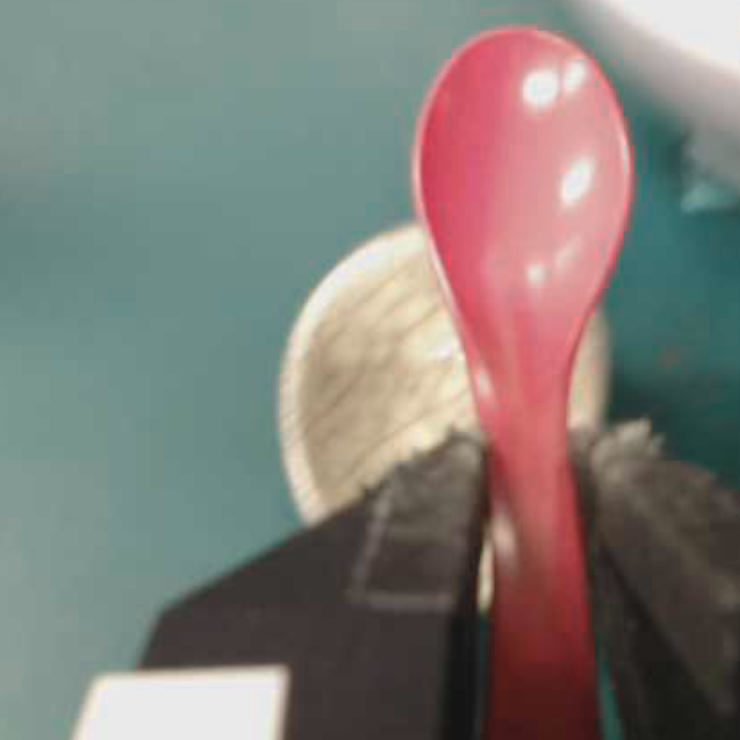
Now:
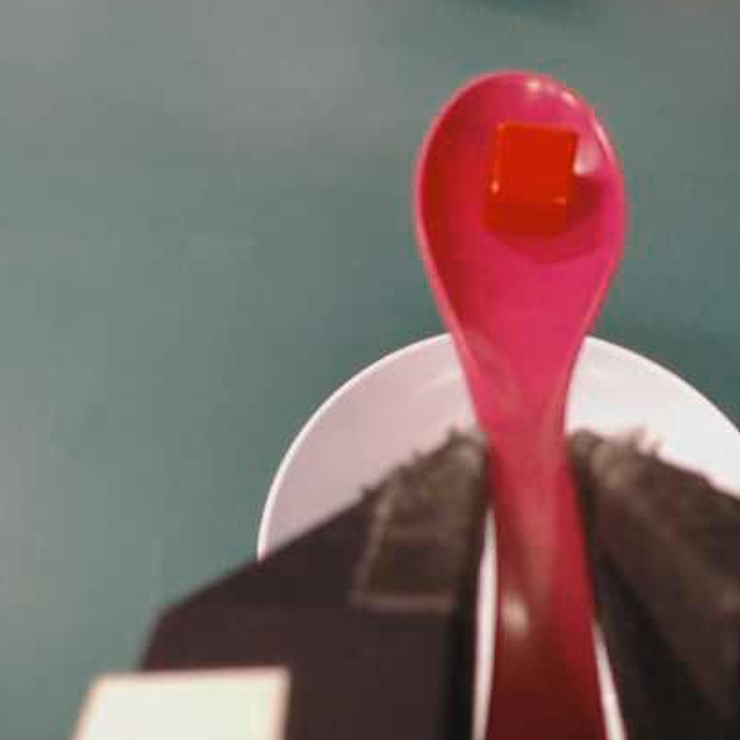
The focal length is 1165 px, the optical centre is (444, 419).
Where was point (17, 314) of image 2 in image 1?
out of view
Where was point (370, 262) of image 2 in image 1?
out of view
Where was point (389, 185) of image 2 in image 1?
out of view
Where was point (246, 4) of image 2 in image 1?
out of view
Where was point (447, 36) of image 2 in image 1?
out of view
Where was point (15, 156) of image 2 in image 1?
out of view
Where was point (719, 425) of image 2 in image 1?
out of view
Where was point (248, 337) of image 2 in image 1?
out of view
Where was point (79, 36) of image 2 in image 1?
out of view
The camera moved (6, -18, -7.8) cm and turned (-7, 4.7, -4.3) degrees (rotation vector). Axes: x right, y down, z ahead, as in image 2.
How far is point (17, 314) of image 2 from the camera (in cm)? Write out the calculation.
In image 1: out of view, so can't triangulate
Estimated depth ≈ 41.4 cm
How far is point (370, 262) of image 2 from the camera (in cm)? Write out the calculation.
In image 1: out of view, so can't triangulate
Estimated depth ≈ 43.8 cm
